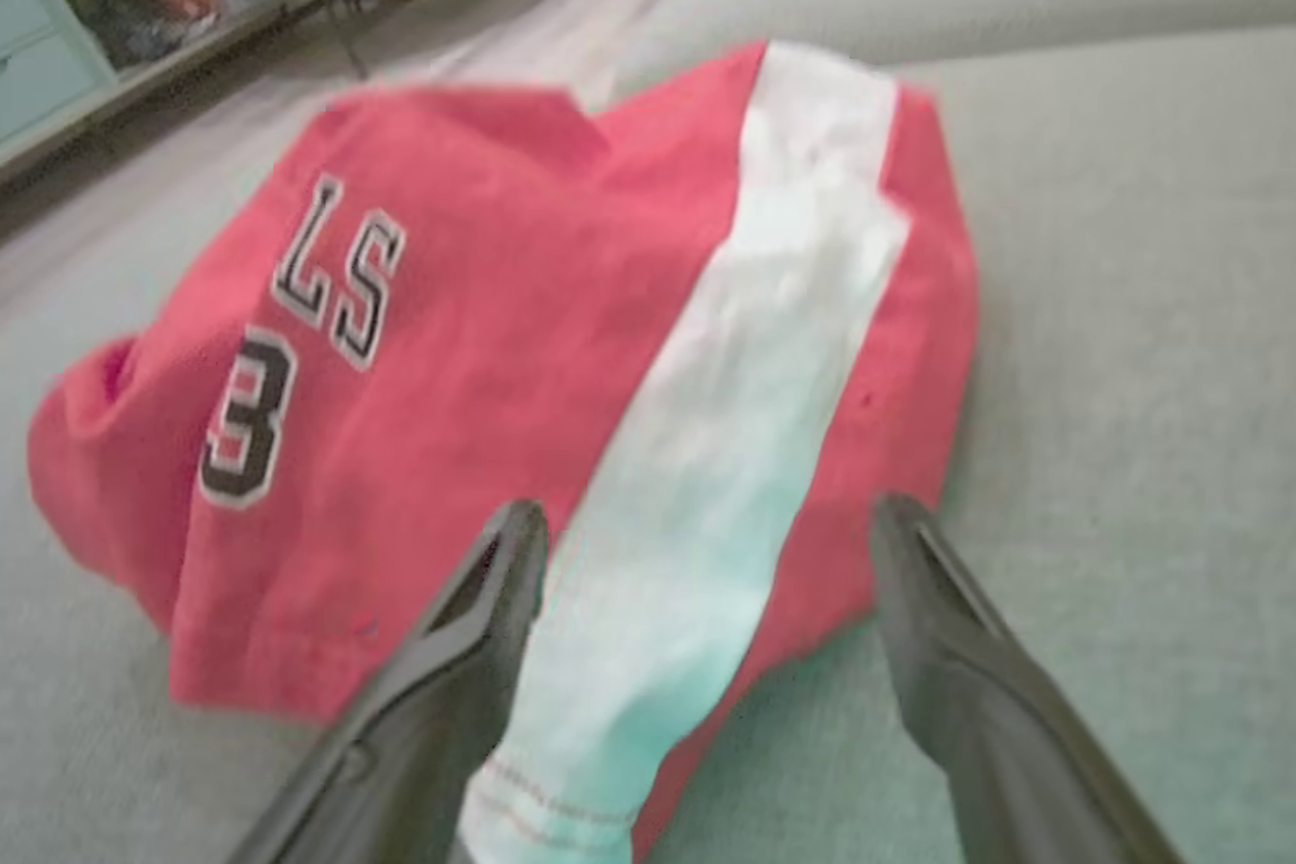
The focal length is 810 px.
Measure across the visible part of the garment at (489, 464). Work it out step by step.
Physical size ~ 20.5 cm
Endpoints: (272, 711), (845, 62)
Size in pixels = sqrt((845 - 272)**2 + (711 - 62)**2) = 866 px
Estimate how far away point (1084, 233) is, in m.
0.234
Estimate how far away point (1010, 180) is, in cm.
26.4
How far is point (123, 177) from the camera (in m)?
1.929
